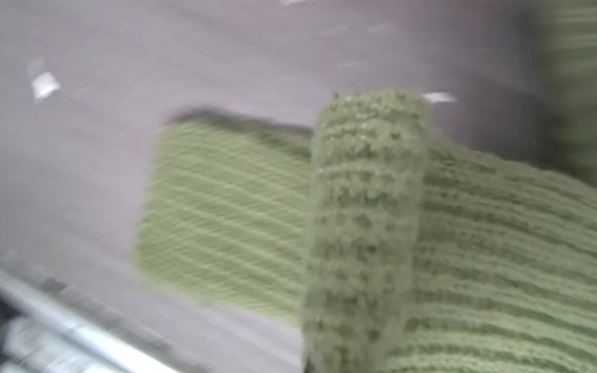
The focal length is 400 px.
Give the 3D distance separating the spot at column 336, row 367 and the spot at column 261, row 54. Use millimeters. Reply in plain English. Approximately 150 millimeters.
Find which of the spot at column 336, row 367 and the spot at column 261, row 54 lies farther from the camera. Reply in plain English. I think the spot at column 261, row 54.
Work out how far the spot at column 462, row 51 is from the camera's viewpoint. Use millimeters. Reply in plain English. Roughly 166 millimeters from the viewpoint.
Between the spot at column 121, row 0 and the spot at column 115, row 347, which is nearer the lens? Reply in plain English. The spot at column 121, row 0 is the nearer one.
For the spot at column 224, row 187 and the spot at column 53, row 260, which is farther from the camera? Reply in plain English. That's the spot at column 53, row 260.
